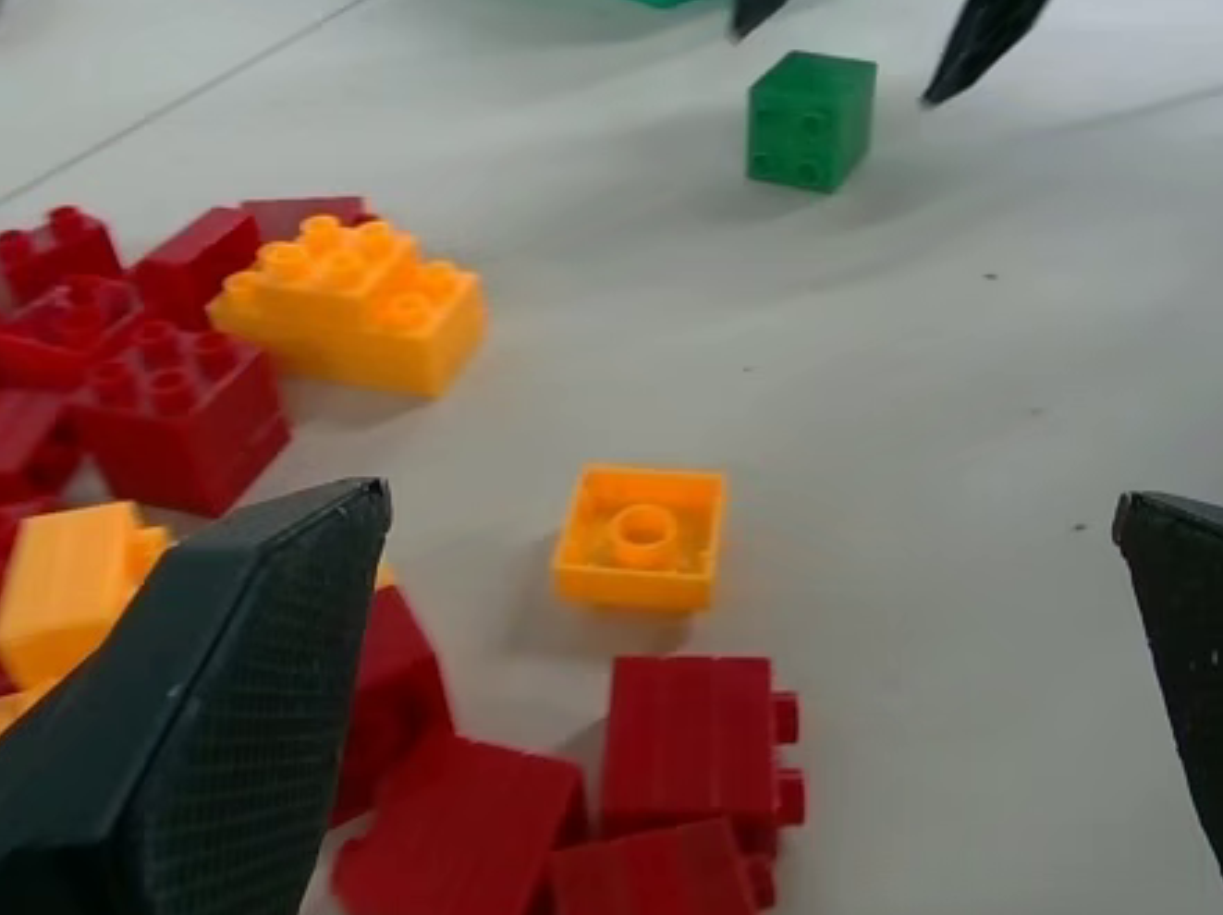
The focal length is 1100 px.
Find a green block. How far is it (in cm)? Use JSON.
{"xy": [816, 98], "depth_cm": 34.5}
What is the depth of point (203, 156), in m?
0.401
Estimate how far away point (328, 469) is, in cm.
25.0
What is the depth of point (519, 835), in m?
0.166
